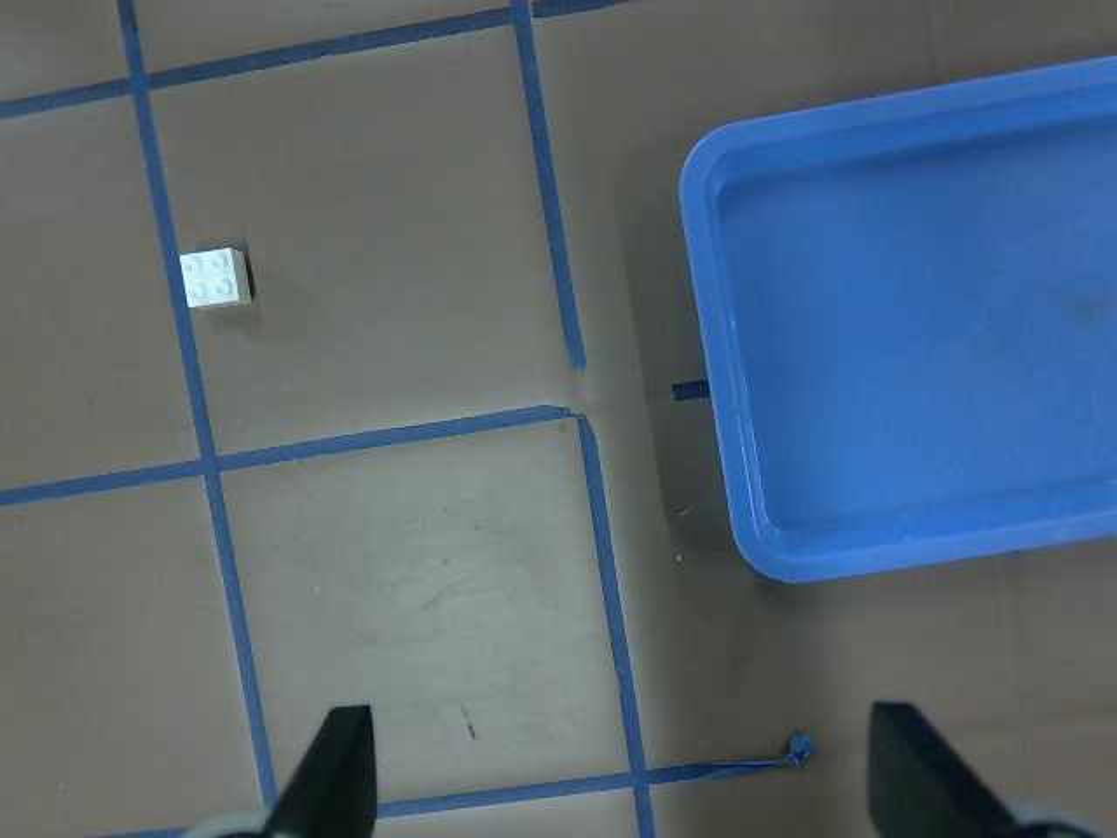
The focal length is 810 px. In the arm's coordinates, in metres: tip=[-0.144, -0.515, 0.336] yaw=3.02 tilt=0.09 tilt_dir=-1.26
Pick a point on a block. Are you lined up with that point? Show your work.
Block: pixel (215, 274)
Where the gripper would land: (609, 495)
Offset right in the picture: about -0.237 m
Offset up in the picture: about 0.142 m
Picture right, in the arm's axes = (cos(yaw), sin(yaw)) = (cos(3.02), sin(3.02)) = (-0.993, 0.121)
Picture up, in the arm's axes = (-sin(yaw), cos(yaw)) = (-0.121, -0.993)
Move = offset right * picture right + offset up * picture up = -0.237 * (-0.993, 0.121) + 0.142 * (-0.121, -0.993) = (0.218, -0.170) m
Target = tip + move = (-0.144, -0.515) + (0.218, -0.170) = (0.074, -0.685) m
Distance to move = sqrt(0.218^2 + (-0.170)^2) = 0.276 m
Lined up (within 0.02 m)? 0.276 >= 0.02, so no
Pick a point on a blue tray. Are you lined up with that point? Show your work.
Blue tray: pixel (904, 252)
Where the gripper would land: (609, 495)
Offset right in the picture: about 0.181 m
Offset up in the picture: about 0.145 m
Picture right, in the arm's axes = (cos(yaw), sin(yaw)) = (cos(3.02), sin(3.02)) = (-0.993, 0.121)
Picture up, in the arm's axes = (-sin(yaw), cos(yaw)) = (-0.121, -0.993)
Move = offset right * picture right + offset up * picture up = 0.181 * (-0.993, 0.121) + 0.145 * (-0.121, -0.993) = (-0.197, -0.122) m
Target = tip + move = (-0.144, -0.515) + (-0.197, -0.122) = (-0.341, -0.637) m
Distance to move = sqrt((-0.197)^2 + (-0.122)^2) = 0.232 m
Lined up (within 0.02 m)? 0.232 >= 0.02, so no
